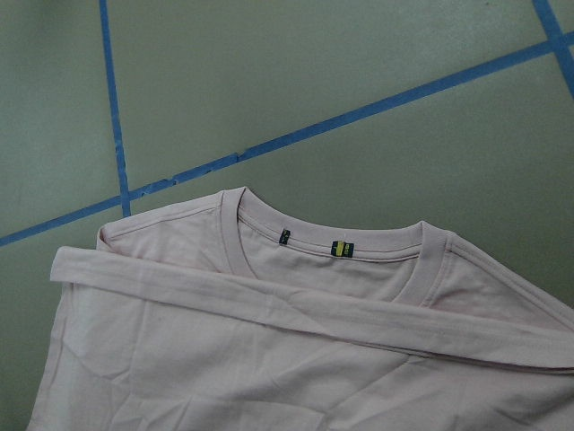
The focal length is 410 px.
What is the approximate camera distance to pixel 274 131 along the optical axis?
36.8 cm

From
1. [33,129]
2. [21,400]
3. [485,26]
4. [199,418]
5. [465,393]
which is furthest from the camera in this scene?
[33,129]

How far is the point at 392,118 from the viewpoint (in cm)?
33.3

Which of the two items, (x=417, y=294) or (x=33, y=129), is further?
(x=33, y=129)

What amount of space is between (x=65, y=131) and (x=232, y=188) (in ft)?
0.75

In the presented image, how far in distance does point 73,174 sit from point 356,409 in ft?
1.20

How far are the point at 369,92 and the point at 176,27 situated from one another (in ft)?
0.73

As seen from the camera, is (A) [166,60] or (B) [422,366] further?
(A) [166,60]

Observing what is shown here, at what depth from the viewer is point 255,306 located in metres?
0.34

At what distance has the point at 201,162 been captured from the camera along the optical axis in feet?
1.27

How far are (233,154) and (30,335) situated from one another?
0.929 feet

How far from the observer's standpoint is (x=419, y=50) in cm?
33.5

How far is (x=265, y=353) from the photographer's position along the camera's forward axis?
33.4cm

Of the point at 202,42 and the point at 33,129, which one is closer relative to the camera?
the point at 202,42

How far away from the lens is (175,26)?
43.1 centimetres

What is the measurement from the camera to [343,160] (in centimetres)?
34.1

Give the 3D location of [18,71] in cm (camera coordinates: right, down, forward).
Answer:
(-33.2, -17.6, 50.9)

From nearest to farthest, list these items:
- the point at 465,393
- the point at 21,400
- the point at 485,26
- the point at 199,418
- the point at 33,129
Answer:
the point at 465,393
the point at 485,26
the point at 199,418
the point at 21,400
the point at 33,129

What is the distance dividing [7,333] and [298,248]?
1.092 feet

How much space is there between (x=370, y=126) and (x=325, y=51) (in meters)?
0.08

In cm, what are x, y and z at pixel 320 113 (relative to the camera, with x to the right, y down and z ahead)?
(2.8, -8.6, 35.6)

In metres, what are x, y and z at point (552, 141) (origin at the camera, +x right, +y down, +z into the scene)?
(0.185, -0.051, 0.290)

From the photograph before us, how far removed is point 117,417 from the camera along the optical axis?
36.7 centimetres
